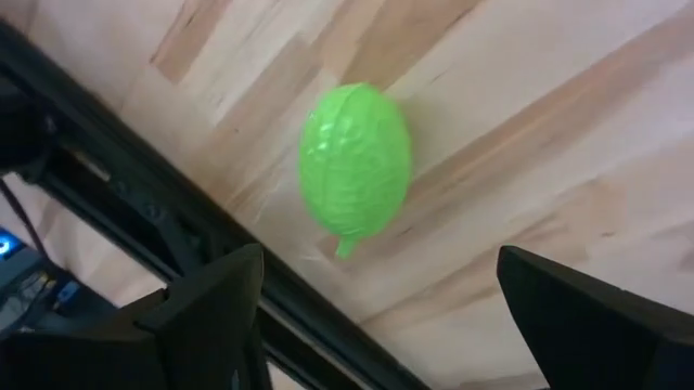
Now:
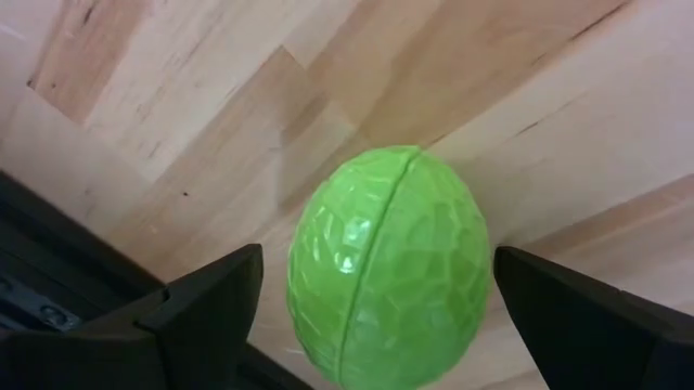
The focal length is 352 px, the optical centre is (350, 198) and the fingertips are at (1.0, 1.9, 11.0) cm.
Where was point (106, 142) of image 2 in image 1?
[191, 97]
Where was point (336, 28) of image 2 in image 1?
[328, 20]
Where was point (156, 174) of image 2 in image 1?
[220, 117]
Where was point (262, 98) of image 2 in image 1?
[286, 64]
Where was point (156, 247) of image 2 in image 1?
[214, 176]
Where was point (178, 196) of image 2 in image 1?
[232, 132]
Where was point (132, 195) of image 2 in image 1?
[202, 134]
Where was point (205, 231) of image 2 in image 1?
[246, 158]
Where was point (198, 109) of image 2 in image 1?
[249, 73]
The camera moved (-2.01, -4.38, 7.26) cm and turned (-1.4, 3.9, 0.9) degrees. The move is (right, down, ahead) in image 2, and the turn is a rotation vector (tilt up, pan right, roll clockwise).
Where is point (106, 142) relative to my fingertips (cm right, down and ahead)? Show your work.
Same point in image 1: (191, 97)
Lens distortion: small
Without the rotation = (191, 97) rotated by (1.4, -3.9, -0.9) degrees = (158, 87)
Shift in y = 87 - 142 = -55 px
Pixels from centre = 87 - 198 = -111 px
Depth = (focal length × move down - pixels from centre × move ahead) / shift = (352 × (-4.38) - (-111) × 7.26) / (-55) = (-1541.76 - (-805.86)) / (-55) = -735.9 / (-55) = 13.4 cm
Right of the camera = (x - centre x) × depth / focal length = (106 - 350) × 13.4 / 352 = -9.3 cm
Down from the camera = (y - centre y) × depth / focal length = (142 - 198) × 13.4 / 352 = -2.1 cm
From the fingertips = (right, down, depth) - fingertips = (-9.3, -2.1, 13.4) - (1.0, 1.9, 11.0) = (-10.3, -4.0, 2.4) cm
Would the fingertips close on that exact spot? no
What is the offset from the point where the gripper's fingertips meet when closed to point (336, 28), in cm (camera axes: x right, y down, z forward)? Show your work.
Same point in image 1: (328, 20)
Lens distortion: small
Without the rotation = (328, 20) rotated by (1.4, -3.9, -0.9) degrees = (300, 8)
Shift in x = 300 - 336 = -36 px
Pixels from centre = 300 - 350 = -50 px
Depth = (focal length × move right - pixels from centre × move ahead) / shift = (352 × (-2.01) - (-50) × 7.26) / (-36) = (-707.52 - (-363)) / (-36) = -344.52 / (-36) = 9.6 cm
Right of the camera = (x - centre x) × depth / focal length = (336 - 350) × 9.6 / 352 = -0.4 cm
Down from the camera = (y - centre y) × depth / focal length = (28 - 198) × 9.6 / 352 = -4.6 cm
From the fingertips = (right, down, depth) - fingertips = (-0.4, -4.6, 9.6) - (1.0, 1.9, 11.0) = (-1.4, -6.5, -1.4) cm
Would the fingertips close on that exact spot? no
